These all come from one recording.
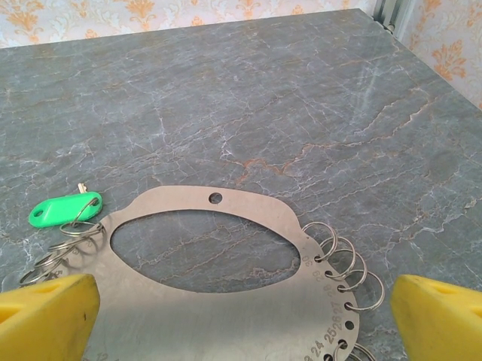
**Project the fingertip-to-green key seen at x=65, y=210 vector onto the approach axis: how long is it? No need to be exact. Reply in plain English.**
That'd be 10 cm.

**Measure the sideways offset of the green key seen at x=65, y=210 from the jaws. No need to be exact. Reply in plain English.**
Looks like 12 cm left.

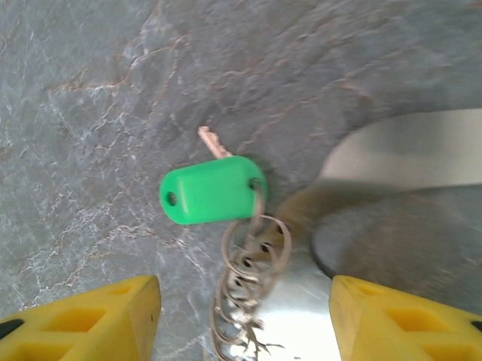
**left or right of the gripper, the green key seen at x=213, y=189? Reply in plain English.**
That's left.

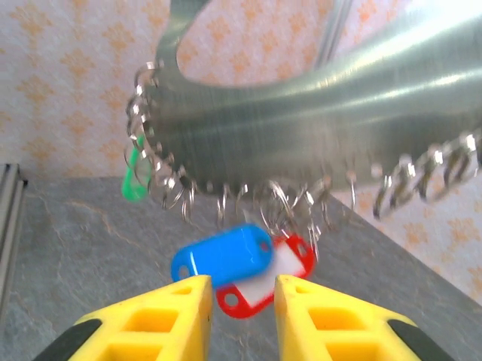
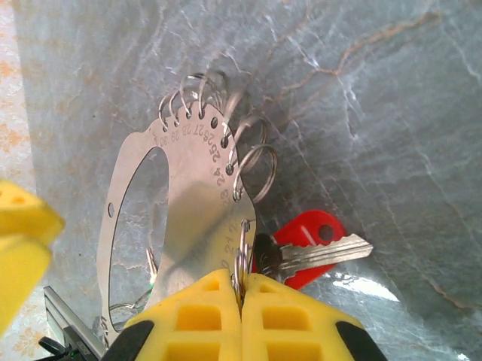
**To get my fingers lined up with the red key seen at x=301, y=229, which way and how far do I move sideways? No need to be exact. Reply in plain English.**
2 cm right or so.

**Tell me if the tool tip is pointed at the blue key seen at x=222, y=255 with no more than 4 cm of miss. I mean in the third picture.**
Yes.

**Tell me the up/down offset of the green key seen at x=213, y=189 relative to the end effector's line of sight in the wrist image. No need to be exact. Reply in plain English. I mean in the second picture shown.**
The green key seen at x=213, y=189 is 2 cm up.

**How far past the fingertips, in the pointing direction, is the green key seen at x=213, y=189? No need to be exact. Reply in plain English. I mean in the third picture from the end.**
Something like 3 cm.

